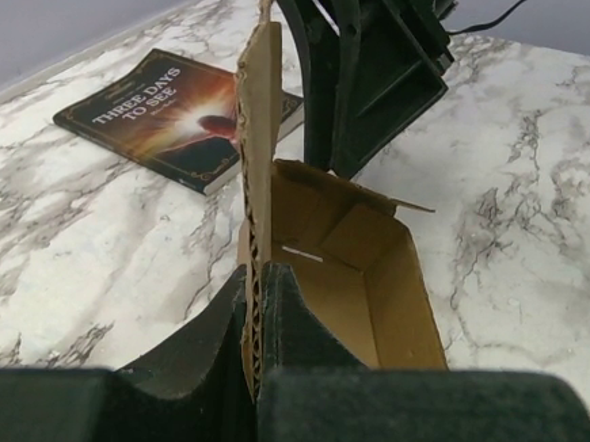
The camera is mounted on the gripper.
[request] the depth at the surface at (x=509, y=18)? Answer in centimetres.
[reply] 65.6 centimetres.
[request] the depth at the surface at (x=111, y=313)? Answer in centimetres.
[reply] 34.3 centimetres.
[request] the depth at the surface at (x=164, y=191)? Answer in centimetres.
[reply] 43.6 centimetres.
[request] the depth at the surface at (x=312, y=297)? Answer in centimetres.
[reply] 33.5 centimetres.
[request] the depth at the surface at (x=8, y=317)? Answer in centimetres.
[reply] 34.2 centimetres.
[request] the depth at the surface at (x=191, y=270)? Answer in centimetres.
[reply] 37.0 centimetres.
